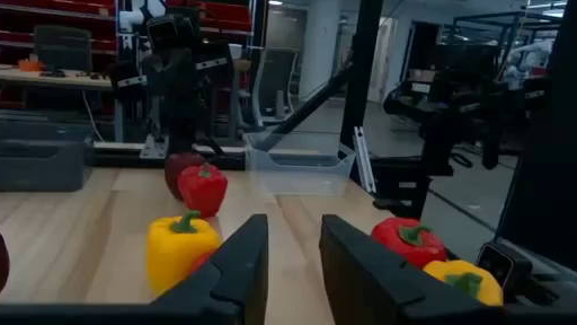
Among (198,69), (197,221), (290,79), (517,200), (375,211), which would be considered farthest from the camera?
(290,79)

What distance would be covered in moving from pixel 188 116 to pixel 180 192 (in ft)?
0.707

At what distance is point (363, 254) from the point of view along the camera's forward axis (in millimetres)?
79

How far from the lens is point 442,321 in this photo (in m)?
0.049

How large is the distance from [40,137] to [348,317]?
722mm

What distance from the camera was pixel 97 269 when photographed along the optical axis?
38.8 centimetres

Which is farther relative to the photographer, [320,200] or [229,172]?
[229,172]

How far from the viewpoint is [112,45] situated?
10.831ft

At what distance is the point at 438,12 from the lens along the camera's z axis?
4.927 meters

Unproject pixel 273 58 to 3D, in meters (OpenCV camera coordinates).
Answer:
(-0.125, -0.822, 2.896)

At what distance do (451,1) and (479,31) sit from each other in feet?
1.794

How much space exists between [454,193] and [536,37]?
2341mm

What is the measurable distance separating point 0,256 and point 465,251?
8.122 feet

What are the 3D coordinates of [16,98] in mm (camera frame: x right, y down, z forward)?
(-2451, -575, 3125)

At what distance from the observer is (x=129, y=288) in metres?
0.364

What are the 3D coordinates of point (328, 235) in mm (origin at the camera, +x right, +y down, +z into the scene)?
(10, 19, 95)

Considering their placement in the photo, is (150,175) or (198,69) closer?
(198,69)

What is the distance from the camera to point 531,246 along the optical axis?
2410 mm

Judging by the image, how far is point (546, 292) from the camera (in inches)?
15.22

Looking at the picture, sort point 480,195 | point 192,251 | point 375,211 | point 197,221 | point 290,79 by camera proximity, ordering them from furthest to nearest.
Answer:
point 480,195 > point 290,79 > point 375,211 > point 197,221 > point 192,251

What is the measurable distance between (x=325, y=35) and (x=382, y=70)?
3.003 ft

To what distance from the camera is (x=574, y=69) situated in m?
2.237

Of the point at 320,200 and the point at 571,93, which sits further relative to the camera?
the point at 571,93
